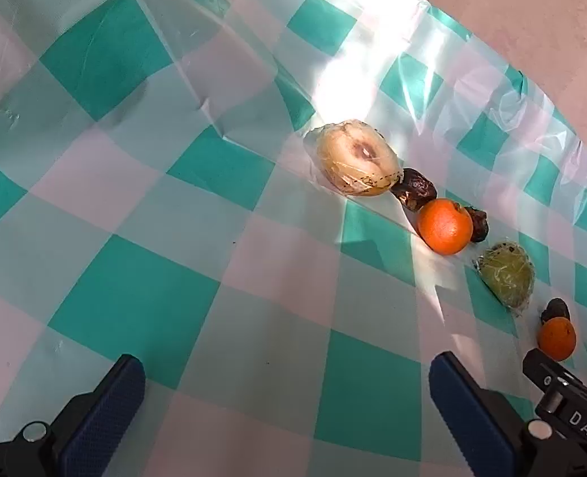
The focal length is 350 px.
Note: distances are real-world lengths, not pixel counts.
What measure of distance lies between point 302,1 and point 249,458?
0.370m

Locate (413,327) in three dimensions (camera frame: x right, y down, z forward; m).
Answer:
(0.069, 0.051, 0.188)

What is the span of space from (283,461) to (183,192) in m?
0.143

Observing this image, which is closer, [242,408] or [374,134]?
[242,408]

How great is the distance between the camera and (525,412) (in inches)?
6.89

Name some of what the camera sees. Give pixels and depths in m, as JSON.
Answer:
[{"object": "pale fruit", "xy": [358, 158], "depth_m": 0.239}]

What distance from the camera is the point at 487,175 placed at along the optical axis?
1.185ft

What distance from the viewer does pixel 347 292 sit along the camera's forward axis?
0.184m

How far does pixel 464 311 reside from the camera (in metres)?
0.220

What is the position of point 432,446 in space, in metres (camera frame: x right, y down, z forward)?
(0.067, 0.098, 0.136)

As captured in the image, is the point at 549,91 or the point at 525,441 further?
the point at 549,91

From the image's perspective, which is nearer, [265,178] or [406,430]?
[406,430]

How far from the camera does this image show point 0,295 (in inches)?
3.99

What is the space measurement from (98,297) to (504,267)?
0.279 m

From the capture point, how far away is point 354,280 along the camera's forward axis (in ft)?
0.634

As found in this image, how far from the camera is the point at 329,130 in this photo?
246 millimetres

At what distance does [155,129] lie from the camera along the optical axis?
19.4 centimetres

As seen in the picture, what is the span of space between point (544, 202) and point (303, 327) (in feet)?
1.300
